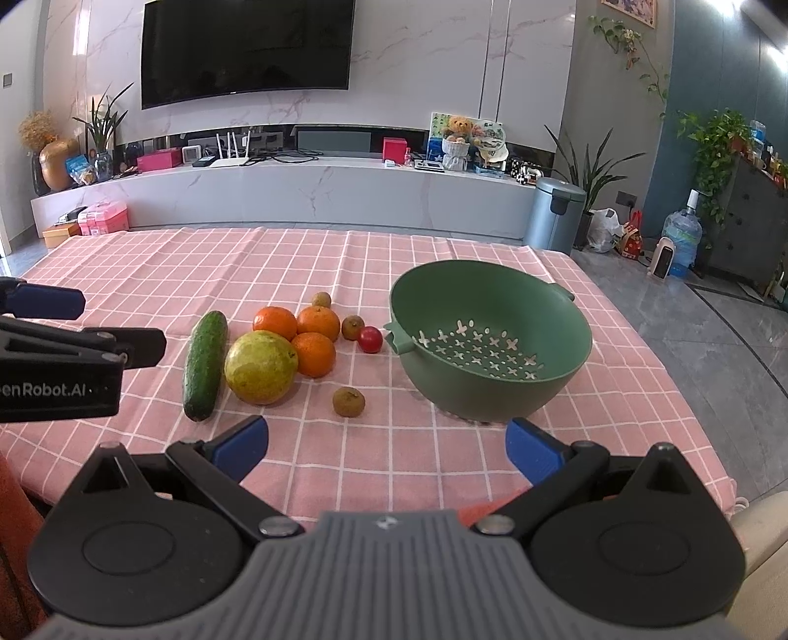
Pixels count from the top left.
The yellow-green fruit at (x=261, y=365) or the brown fruit at (x=348, y=400): which is more compact in the real world?
=> The brown fruit.
The cucumber is fixed in place; which horizontal direction should the colander be shifted to reach it?
=> Left.
When the pink checked cloth at (x=400, y=456) is moved to the cucumber, does it go right or left in the photo?
=> Left.
To get to the pink checked cloth at (x=400, y=456) in this view, which way must the yellow-green fruit at (x=261, y=365) slide, left or right?
=> Right.
